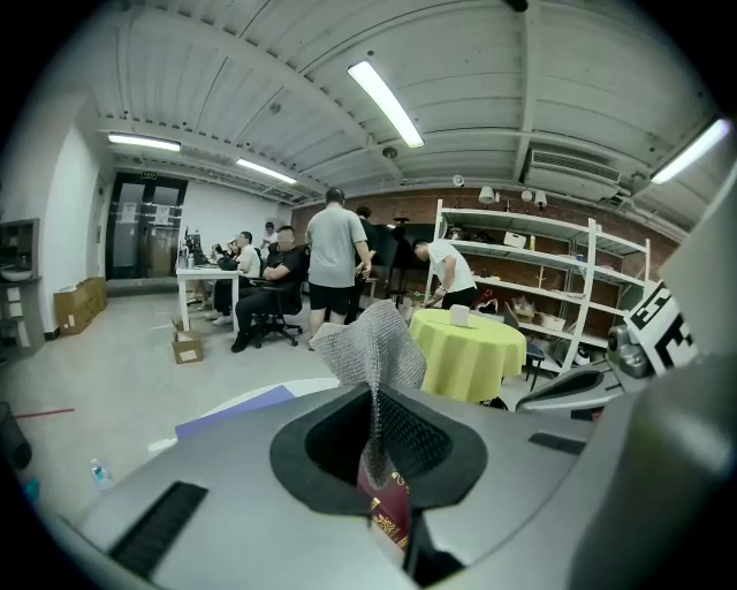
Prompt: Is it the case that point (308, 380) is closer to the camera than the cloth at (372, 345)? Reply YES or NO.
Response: NO

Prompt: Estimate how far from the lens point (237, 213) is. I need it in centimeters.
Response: ~353.6 cm

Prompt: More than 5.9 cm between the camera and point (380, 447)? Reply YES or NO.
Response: YES

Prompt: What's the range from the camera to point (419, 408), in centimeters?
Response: ~7.5 cm

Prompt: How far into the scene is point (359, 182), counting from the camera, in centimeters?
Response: ~343.5 cm

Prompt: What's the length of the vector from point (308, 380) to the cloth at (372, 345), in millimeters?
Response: ~320 mm

